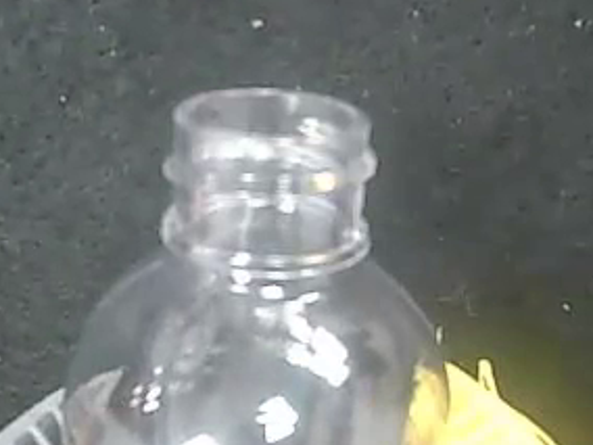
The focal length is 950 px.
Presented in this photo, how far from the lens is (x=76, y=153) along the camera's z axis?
143 mm

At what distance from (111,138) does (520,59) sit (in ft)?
0.199

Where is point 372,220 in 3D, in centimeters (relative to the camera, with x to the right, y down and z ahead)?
(1.1, 0.0, 14.3)

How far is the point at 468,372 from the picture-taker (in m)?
0.147

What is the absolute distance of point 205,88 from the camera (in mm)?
140

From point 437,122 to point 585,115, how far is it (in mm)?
21

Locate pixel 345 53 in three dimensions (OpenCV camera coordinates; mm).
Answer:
(7, -24, 138)

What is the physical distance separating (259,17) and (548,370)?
0.068 meters

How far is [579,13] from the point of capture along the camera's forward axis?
0.135 meters

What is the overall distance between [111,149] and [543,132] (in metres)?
0.064

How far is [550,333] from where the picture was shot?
0.474ft

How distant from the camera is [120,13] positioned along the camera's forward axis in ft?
0.456

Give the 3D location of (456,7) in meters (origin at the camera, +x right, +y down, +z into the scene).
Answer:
(0.022, -0.030, 0.136)

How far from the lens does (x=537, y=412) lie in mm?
147

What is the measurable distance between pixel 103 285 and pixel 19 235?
15 millimetres

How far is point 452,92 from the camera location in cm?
13.8

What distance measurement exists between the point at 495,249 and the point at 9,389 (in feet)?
0.264

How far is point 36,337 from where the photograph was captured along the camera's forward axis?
150 millimetres
